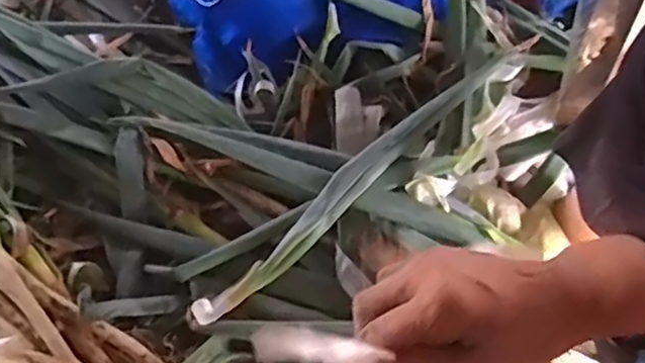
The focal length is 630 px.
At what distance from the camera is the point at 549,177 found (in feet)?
2.478

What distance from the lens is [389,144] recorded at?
30.40 inches

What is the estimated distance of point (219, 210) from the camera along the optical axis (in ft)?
2.838

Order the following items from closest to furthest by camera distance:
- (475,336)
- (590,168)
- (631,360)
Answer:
1. (475,336)
2. (631,360)
3. (590,168)

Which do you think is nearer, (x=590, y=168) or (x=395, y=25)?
(x=590, y=168)

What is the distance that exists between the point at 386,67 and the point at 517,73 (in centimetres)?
18.9

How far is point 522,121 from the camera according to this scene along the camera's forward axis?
0.865m

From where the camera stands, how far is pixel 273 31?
0.933 meters

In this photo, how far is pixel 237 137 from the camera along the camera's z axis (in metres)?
0.814

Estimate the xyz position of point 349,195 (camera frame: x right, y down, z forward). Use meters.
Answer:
(0.031, 0.017, 0.732)

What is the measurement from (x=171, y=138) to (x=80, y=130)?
136 millimetres

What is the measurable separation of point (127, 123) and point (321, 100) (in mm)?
269

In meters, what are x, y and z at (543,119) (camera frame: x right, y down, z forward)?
(0.303, -0.084, 0.855)

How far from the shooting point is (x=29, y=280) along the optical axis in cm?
72.0

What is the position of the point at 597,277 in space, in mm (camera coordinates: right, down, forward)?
(142, 49, 321)

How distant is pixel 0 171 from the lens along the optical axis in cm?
89.4

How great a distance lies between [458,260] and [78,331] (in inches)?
20.80

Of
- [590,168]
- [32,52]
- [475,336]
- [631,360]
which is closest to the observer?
[475,336]

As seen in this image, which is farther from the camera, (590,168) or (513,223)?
(513,223)

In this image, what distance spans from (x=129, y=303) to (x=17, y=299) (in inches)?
4.66

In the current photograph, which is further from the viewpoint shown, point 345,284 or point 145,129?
point 145,129

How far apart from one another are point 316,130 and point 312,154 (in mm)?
80

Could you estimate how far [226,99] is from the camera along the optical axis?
93.7 cm
